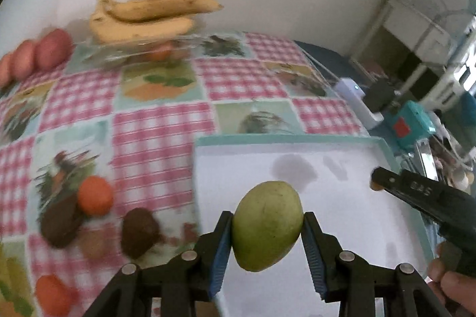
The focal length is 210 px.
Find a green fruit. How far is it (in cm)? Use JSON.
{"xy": [268, 217], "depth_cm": 10.1}
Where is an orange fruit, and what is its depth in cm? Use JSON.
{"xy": [96, 195], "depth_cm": 12.6}
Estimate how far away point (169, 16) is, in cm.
23.5
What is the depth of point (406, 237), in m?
0.25
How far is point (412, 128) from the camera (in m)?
0.34
